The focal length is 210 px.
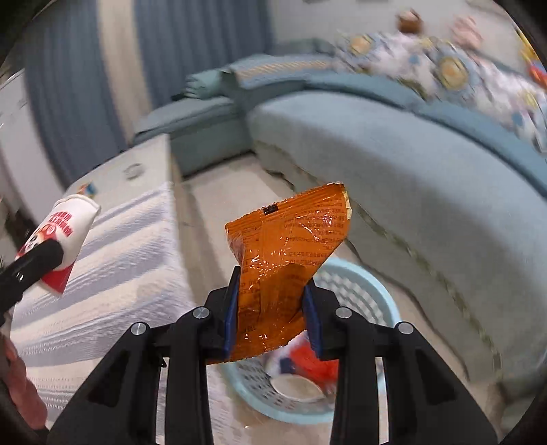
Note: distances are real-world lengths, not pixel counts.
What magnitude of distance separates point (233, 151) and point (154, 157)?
2.313 ft

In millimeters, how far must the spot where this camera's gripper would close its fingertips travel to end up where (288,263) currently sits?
35

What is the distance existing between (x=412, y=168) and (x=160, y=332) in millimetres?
526

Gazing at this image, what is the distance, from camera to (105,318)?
22.5 cm

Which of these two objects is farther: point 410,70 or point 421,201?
point 410,70

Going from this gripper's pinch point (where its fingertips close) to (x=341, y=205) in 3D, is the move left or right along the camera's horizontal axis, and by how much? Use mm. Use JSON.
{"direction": "right", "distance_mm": 40}

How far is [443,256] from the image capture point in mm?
380

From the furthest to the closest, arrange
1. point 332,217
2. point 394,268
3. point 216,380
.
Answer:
point 394,268
point 216,380
point 332,217

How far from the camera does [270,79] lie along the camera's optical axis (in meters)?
0.936

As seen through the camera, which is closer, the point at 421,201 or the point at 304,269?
the point at 304,269

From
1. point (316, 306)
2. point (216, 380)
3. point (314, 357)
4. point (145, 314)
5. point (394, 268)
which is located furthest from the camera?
point (394, 268)

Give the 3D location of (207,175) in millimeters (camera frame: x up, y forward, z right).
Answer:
(301, 1300, -425)

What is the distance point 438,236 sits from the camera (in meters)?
0.378

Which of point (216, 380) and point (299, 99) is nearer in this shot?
point (216, 380)

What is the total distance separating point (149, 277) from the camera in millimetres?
282

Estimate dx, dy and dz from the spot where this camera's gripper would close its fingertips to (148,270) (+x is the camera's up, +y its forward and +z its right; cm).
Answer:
(-4.2, 16.1, -20.2)

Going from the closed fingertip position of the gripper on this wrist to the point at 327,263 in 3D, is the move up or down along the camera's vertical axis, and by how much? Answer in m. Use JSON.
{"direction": "down", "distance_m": 0.033}

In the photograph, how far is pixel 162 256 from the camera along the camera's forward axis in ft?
1.015

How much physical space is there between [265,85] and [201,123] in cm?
43.2

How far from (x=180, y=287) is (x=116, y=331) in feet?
0.423

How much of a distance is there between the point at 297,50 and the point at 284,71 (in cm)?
80.6

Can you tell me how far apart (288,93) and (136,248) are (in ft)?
3.558

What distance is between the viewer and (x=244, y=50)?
169.8cm

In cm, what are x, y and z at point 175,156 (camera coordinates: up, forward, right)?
(39.5, 113.7, -58.9)

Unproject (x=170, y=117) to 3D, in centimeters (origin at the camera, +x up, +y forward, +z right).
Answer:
(64.2, 106.8, -63.2)

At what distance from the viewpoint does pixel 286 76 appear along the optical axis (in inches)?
37.65

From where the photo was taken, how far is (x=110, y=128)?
4.926 ft
